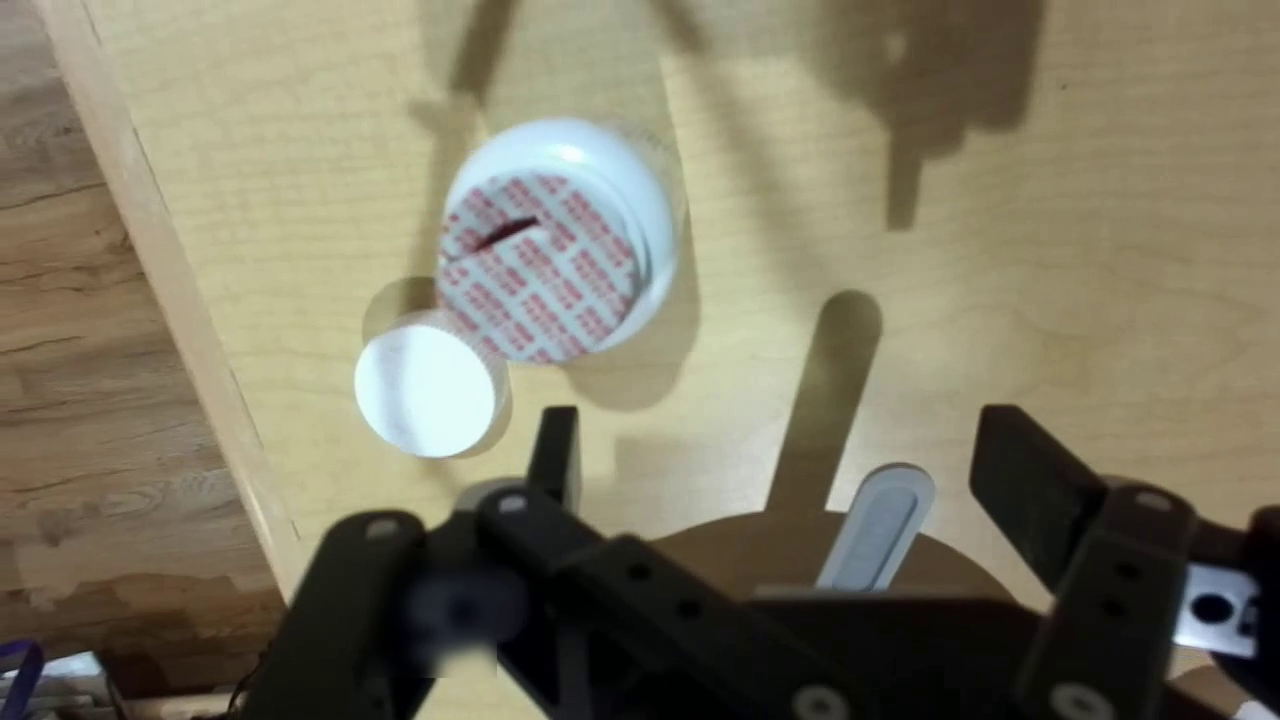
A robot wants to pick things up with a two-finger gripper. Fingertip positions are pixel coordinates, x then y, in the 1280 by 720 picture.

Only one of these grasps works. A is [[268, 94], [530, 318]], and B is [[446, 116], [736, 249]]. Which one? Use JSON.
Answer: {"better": "B", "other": "finger_hits_object"}

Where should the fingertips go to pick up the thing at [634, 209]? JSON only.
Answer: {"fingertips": [[448, 107], [693, 339]]}

